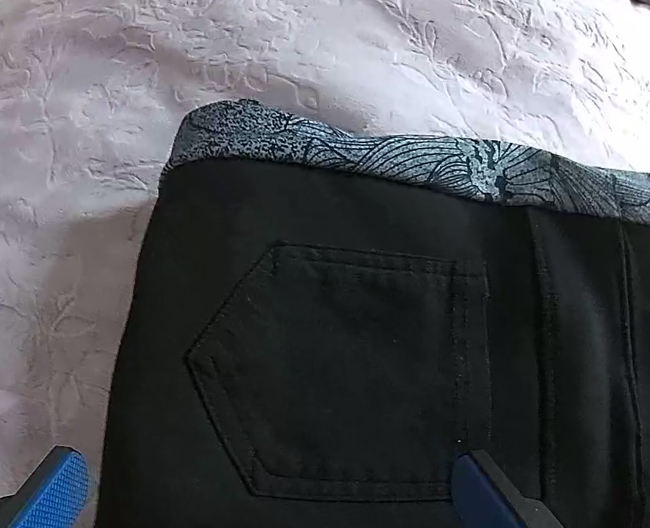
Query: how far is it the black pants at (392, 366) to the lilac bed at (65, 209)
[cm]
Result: About 20.1 cm.
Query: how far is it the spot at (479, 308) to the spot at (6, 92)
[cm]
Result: About 33.5 cm.
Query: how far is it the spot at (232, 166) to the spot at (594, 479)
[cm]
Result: About 19.9 cm.
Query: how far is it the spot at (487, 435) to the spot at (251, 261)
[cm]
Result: About 11.3 cm.
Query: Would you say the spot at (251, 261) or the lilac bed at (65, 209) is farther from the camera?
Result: The lilac bed at (65, 209).
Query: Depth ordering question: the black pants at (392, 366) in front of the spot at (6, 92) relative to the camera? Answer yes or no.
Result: Yes.
